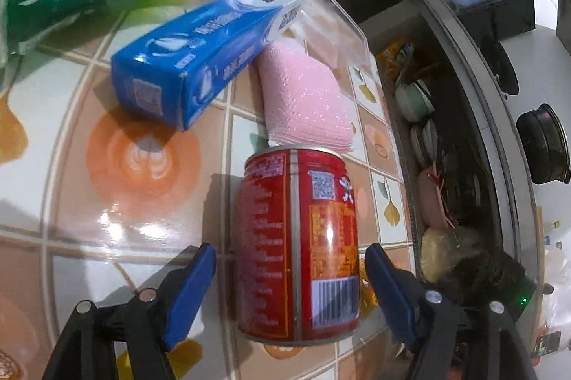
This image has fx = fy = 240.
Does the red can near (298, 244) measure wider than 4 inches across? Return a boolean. false
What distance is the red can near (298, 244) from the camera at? 3.6 inches
